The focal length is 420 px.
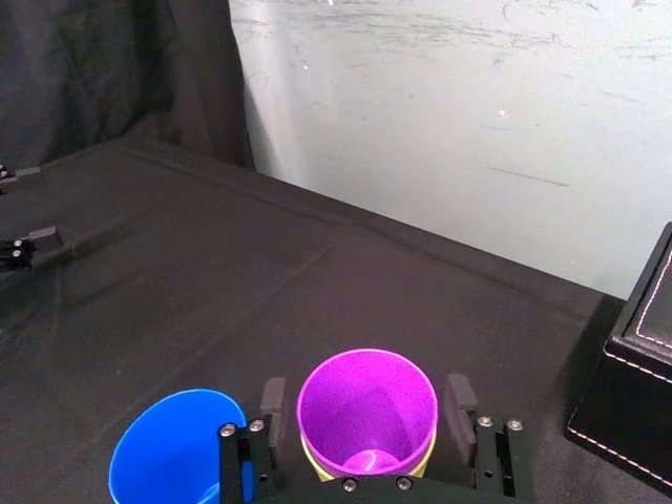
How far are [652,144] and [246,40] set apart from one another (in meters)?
0.76

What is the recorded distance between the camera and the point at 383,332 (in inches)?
13.59

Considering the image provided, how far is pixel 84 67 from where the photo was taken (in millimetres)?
691

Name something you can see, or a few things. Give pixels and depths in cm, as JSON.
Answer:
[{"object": "dark drape", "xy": [104, 75], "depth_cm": 71.4}]

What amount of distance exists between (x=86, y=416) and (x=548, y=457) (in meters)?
0.32

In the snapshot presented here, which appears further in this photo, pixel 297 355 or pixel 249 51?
pixel 249 51

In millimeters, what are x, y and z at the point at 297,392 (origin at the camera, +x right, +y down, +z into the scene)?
(-32, 100, 308)

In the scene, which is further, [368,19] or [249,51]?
[249,51]

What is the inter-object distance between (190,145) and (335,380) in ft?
2.60

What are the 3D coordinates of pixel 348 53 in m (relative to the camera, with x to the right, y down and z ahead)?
(0.014, -0.358, 0.716)

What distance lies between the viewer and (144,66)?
0.75 m

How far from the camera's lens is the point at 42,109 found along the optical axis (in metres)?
0.68

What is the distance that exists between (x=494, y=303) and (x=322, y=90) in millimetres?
599

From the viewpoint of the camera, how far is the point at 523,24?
0.52 metres

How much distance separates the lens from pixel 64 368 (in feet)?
1.14

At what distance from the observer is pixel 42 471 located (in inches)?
10.93

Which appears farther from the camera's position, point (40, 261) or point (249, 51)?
point (249, 51)

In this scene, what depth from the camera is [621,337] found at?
20.3cm
